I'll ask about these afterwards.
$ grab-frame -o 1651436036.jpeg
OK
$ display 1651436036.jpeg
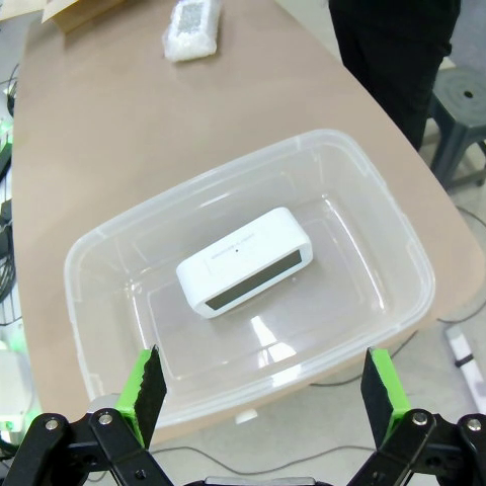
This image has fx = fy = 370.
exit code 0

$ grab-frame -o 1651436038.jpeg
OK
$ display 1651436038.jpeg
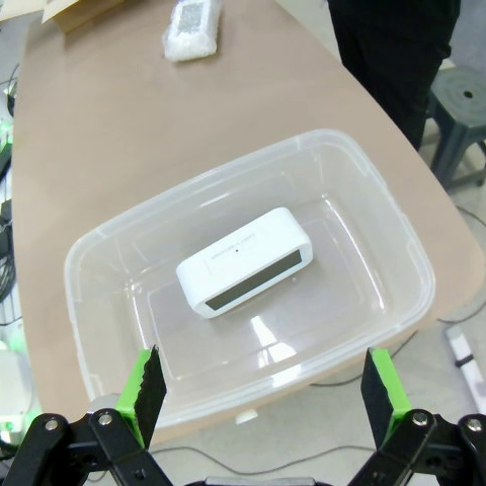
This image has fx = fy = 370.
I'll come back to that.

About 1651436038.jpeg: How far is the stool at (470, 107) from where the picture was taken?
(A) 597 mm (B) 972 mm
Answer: B
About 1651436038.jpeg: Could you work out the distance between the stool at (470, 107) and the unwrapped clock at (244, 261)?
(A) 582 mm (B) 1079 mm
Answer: B
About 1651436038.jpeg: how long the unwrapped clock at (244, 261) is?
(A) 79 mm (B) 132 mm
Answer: B
